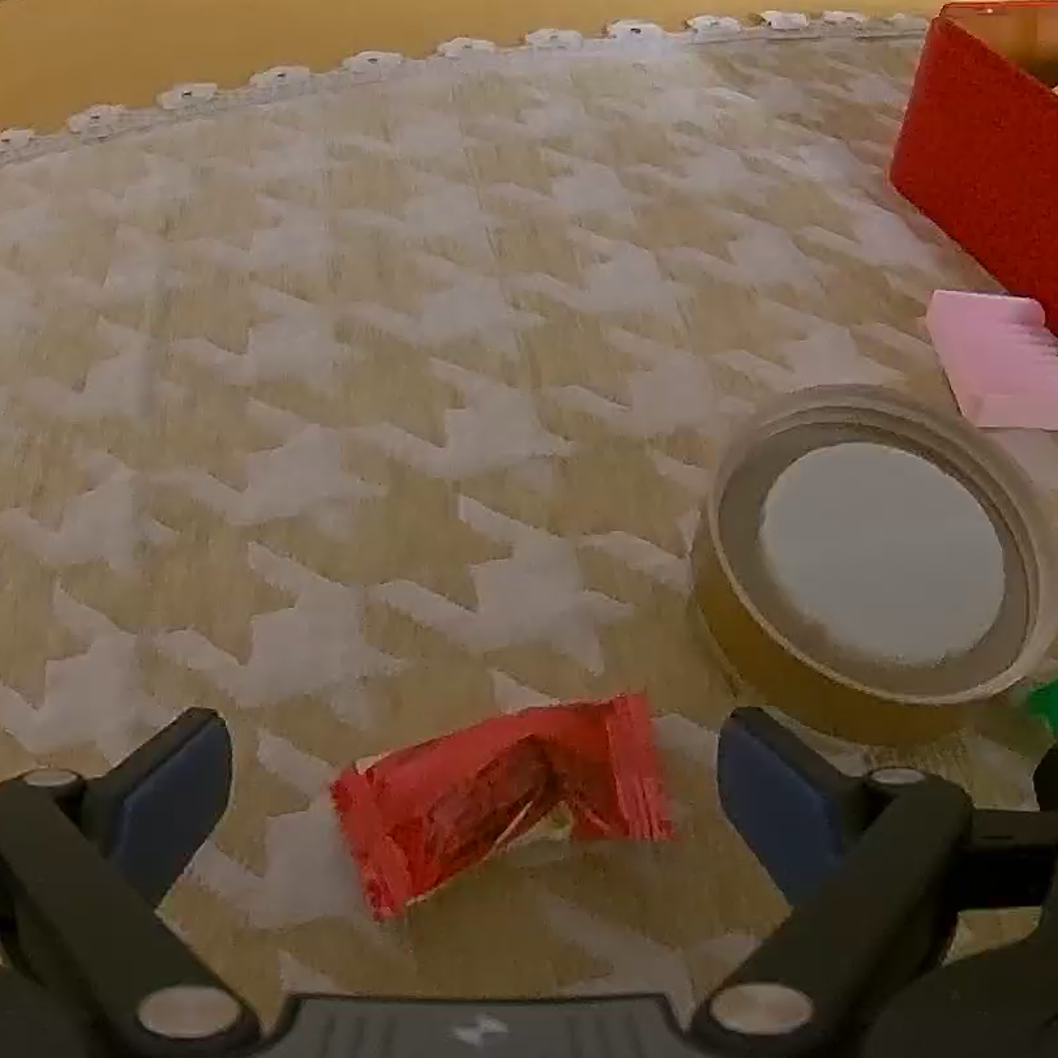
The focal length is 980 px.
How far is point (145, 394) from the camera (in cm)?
23.3
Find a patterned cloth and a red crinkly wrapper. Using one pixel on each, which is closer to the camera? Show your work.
Patterned cloth: pixel (316, 407), depth ≈ 22.9 cm
Red crinkly wrapper: pixel (432, 808), depth ≈ 15.4 cm
Compare the depths: 15.4 < 22.9
Answer: red crinkly wrapper
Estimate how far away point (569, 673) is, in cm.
18.6
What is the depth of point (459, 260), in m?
0.26
